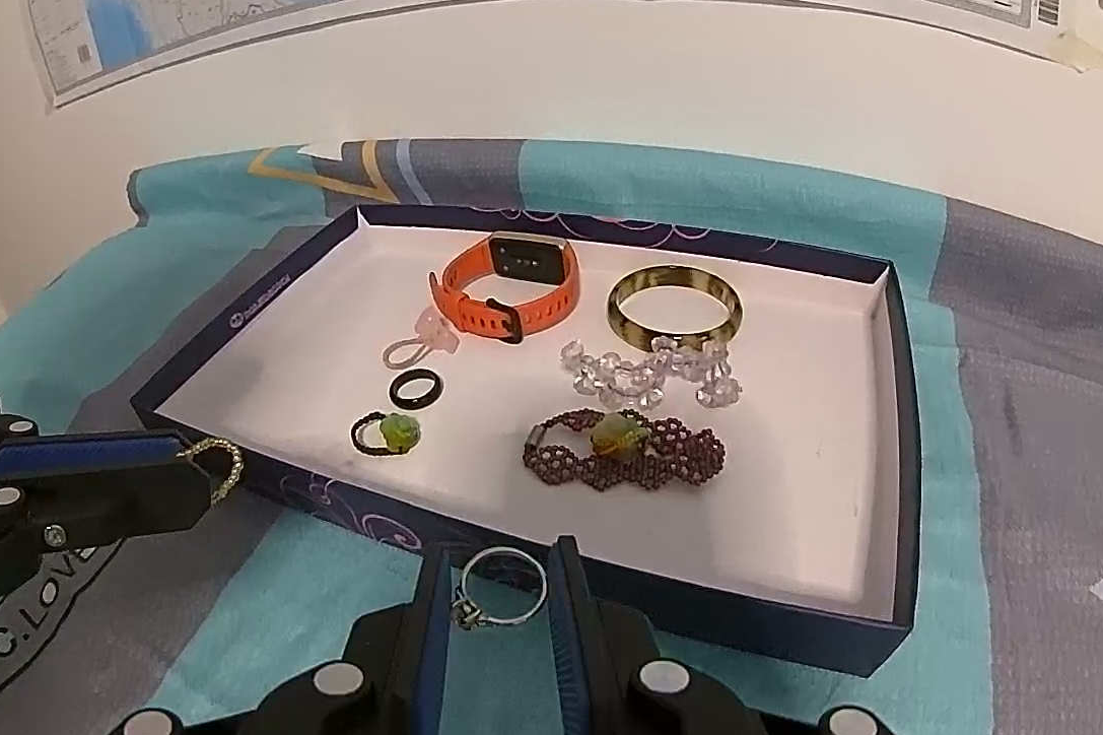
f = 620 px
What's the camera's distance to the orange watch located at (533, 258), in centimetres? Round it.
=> Depth: 30 cm.
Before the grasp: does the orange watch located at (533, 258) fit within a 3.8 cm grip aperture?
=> nope
